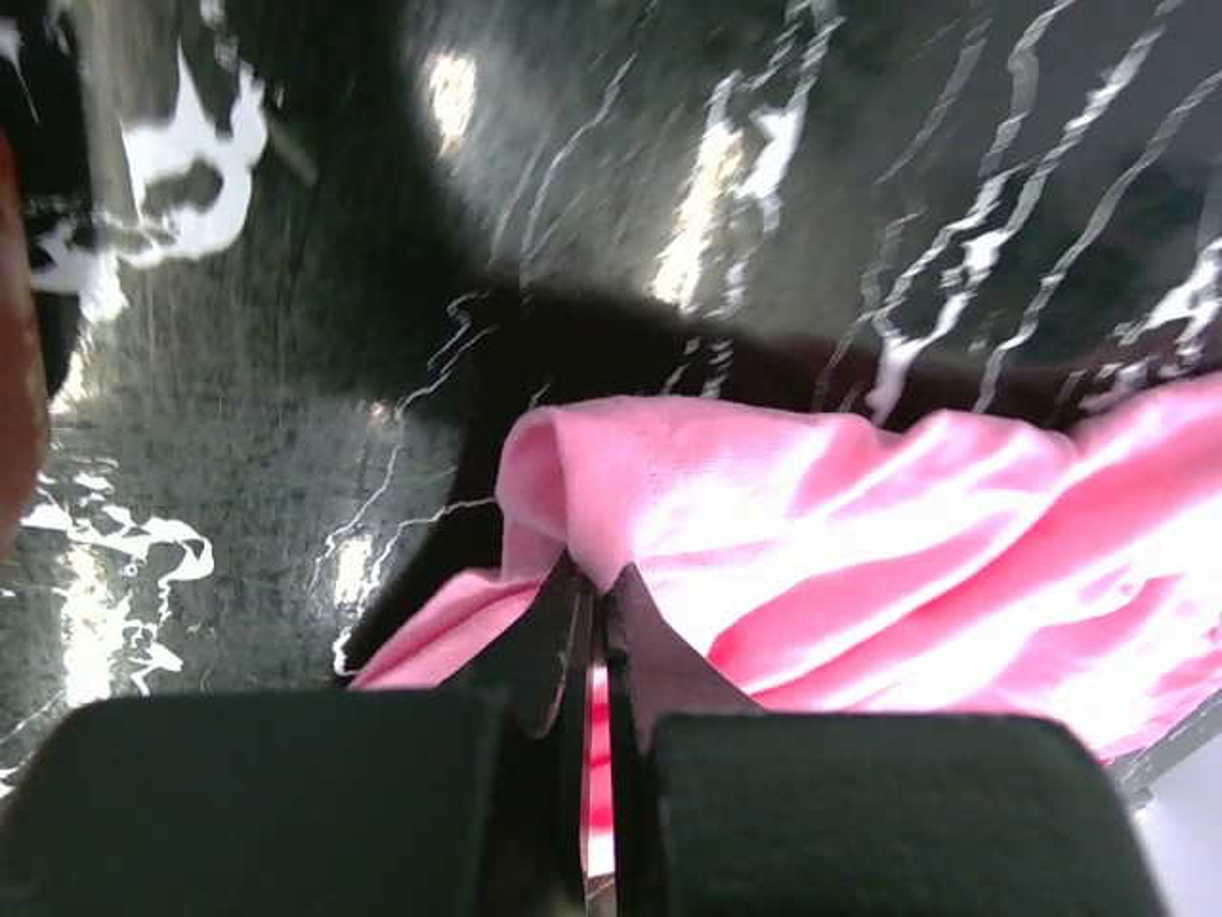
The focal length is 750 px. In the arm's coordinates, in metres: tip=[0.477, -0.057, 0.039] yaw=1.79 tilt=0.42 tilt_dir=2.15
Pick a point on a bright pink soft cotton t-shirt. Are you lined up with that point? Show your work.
Bright pink soft cotton t-shirt: pixel (965, 619)
Spot straight below the gripper: (564, 486)
Gap right in the image ≈ 0.119 m
Gap up in the image ≈ -0.073 m
Image right, in the arm's axes = (cos(yaw), sin(yaw)) = (cos(1.79), sin(1.79)) = (-0.217, 0.976)
Image up, in the arm's axes = (-sin(yaw), cos(yaw)) = (-0.976, -0.217)
Move = gap right × image right + gap up × image up = 0.119 × (-0.217, 0.976) + (-0.073) × (-0.976, -0.217) = (0.045, 0.132) m
New position = tip + move = (0.477, -0.057) + (0.045, 0.132) = (0.522, 0.075) m
Distance to move = √(0.045² + 0.132²) = 0.139 m
Lined up (within 0.02 m)? 0.139 ≥ 0.02, so no
